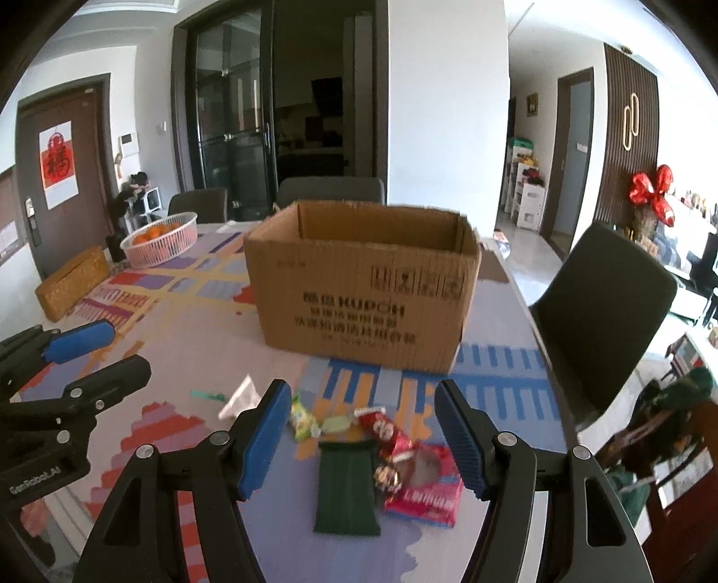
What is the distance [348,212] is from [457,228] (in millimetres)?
148

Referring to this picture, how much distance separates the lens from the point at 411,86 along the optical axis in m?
1.01

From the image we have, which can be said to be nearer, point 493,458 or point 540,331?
point 493,458

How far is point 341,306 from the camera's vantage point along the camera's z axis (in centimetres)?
27.4

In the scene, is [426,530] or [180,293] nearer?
[426,530]

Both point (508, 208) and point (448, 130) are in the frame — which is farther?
point (508, 208)

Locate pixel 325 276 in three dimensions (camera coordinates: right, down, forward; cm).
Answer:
(-3.5, -3.0, 25.7)

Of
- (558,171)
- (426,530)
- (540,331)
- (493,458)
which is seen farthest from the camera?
(558,171)

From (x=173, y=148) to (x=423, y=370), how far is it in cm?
224.0

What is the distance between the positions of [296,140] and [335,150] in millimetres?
669

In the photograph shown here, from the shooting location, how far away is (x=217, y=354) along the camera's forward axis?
0.33 m

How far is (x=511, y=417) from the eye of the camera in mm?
252

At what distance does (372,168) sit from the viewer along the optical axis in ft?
4.70

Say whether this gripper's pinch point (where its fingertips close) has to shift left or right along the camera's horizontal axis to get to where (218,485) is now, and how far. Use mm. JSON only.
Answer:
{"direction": "left", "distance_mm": 39}

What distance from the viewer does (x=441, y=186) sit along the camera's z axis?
50.81 inches

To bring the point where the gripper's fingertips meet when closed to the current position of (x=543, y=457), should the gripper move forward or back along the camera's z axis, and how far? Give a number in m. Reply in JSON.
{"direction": "back", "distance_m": 0.065}

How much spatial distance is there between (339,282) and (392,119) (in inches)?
50.44

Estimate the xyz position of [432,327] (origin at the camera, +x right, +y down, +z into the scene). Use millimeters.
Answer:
(67, 18, 263)

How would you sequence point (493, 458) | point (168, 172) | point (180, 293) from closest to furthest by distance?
point (493, 458) → point (180, 293) → point (168, 172)

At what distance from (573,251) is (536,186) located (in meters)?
2.91

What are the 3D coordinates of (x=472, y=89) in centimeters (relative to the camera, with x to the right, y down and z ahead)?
(52.8, -106.1, 94.8)

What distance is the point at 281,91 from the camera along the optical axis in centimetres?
270.1

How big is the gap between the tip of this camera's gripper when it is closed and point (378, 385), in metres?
0.18

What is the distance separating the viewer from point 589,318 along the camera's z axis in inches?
20.79

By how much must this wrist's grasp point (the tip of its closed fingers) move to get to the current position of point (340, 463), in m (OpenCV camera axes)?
(-0.020, 0.096, 0.083)

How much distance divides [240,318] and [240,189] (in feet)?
5.58

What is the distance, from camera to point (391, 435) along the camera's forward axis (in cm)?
22.4
